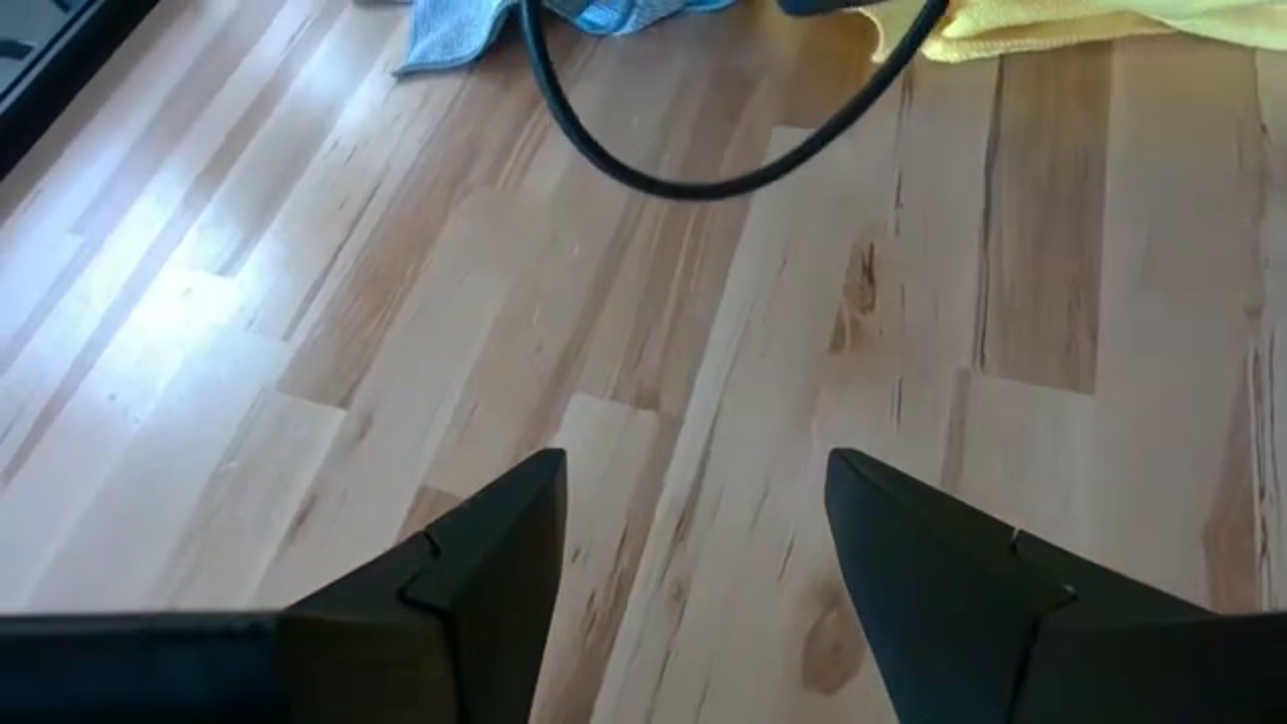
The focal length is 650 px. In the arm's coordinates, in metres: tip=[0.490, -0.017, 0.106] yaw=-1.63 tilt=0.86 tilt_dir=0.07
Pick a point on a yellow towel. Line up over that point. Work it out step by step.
Yellow towel: pixel (986, 29)
Where the gripper would land: (735, 594)
Gap right in the image ≈ 0.123 m
Gap up in the image ≈ 0.224 m
Image right, in the arm's axes = (cos(yaw), sin(yaw)) = (cos(-1.63), sin(-1.63)) = (-0.059, -0.998)
Image up, in the arm's axes = (-sin(yaw), cos(yaw)) = (0.998, -0.059)
Move = gap right × image right + gap up × image up = 0.123 × (-0.059, -0.998) + 0.224 × (0.998, -0.059) = (0.216, -0.136) m
Goal = tip + move = (0.490, -0.017) + (0.216, -0.136) = (0.706, -0.153) m
Distance to move = √(0.216² + (-0.136)²) = 0.255 m
Lined up before the move (within 0.02 m)? 0.255 ≥ 0.02, so no
